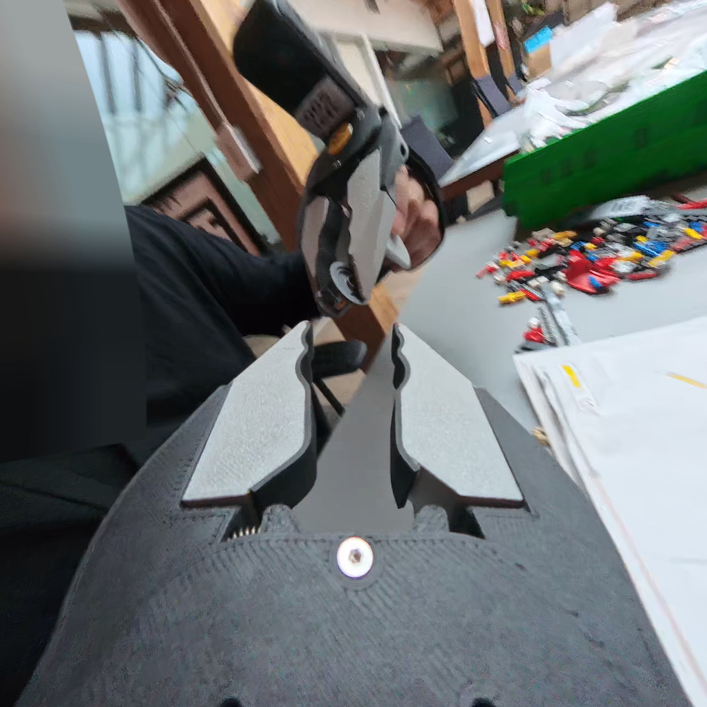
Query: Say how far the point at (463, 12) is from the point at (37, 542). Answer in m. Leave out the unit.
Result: 5.676
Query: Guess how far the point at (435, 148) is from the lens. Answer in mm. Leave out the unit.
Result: 1505
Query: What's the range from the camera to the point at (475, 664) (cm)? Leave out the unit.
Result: 3.9
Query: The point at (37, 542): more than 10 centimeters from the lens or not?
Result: yes
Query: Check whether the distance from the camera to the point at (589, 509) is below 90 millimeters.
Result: yes
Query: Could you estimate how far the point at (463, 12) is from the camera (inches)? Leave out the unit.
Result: 141.8
